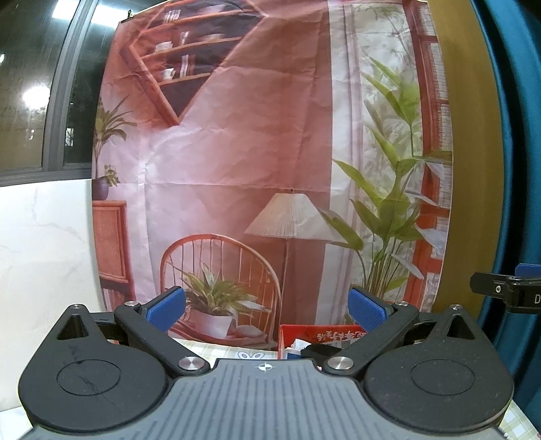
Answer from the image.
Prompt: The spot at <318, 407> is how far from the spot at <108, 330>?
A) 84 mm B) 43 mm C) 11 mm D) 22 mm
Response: A

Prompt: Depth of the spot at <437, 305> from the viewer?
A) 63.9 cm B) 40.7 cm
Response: A

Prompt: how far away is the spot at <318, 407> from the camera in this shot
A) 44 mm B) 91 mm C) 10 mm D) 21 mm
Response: A

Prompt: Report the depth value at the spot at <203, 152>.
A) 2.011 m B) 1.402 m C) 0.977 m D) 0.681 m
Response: D

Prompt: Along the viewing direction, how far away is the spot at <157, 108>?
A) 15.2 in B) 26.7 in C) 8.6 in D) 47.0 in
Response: B

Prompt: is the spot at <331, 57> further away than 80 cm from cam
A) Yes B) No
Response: B

